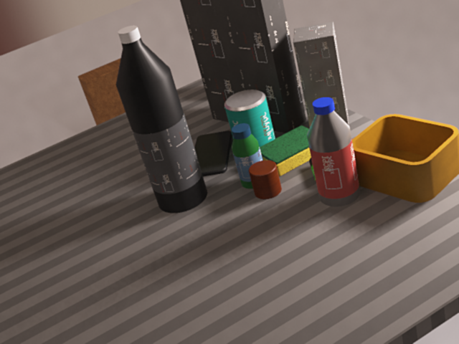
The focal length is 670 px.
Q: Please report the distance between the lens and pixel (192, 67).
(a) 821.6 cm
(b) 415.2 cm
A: b
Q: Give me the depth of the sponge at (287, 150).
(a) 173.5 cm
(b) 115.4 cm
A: b
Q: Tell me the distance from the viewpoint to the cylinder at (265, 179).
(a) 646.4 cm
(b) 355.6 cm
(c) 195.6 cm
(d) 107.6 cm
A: d
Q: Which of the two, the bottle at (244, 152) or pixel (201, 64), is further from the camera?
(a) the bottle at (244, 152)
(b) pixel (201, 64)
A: b
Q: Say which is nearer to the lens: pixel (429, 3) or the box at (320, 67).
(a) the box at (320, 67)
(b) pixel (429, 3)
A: a
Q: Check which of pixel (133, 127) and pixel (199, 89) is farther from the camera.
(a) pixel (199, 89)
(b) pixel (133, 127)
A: a
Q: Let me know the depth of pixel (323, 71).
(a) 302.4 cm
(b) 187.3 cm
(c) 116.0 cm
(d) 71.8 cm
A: c
